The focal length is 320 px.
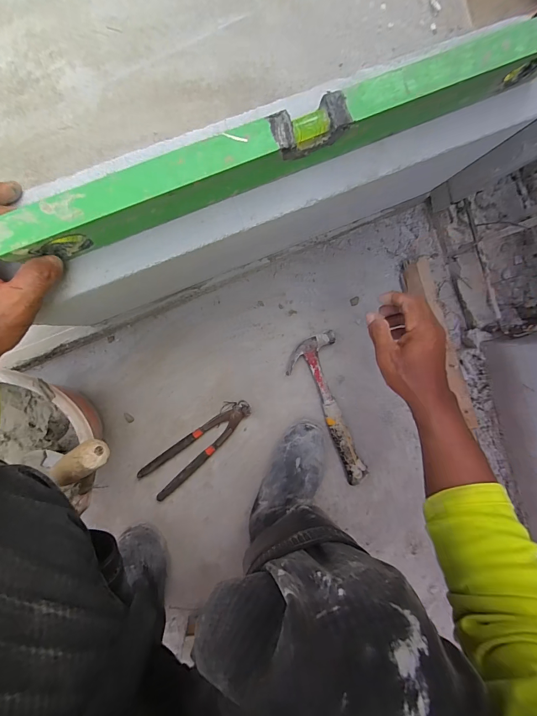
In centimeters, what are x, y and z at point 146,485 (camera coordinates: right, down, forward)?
(-21.4, 22.2, 55.7)

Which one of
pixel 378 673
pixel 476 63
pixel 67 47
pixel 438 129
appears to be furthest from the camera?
pixel 67 47

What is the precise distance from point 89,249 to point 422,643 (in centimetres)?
35.9

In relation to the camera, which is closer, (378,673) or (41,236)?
(378,673)

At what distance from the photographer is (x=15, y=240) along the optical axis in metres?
0.230

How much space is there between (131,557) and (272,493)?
0.259 m

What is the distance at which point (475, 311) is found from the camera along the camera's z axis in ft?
1.866

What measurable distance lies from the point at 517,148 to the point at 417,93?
0.213 m

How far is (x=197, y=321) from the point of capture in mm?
543

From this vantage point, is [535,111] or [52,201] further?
[535,111]

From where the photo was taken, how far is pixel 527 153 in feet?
1.216

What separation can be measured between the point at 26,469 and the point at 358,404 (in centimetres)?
50.2

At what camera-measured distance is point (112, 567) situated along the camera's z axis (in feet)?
1.169

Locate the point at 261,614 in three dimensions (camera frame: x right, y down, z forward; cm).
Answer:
(-0.5, 15.8, 19.6)

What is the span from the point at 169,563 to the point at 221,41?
877 millimetres

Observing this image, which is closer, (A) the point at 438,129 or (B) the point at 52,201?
(B) the point at 52,201

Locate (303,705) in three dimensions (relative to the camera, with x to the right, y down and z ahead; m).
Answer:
(0.015, 0.150, 0.138)

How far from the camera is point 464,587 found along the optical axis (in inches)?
11.59

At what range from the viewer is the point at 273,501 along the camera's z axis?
1.650ft

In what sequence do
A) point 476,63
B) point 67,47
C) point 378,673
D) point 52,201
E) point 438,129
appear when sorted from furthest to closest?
point 67,47 > point 438,129 > point 476,63 > point 52,201 > point 378,673

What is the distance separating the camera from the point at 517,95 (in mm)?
324

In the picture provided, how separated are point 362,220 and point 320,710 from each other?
1.854 ft

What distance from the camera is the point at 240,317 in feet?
1.820
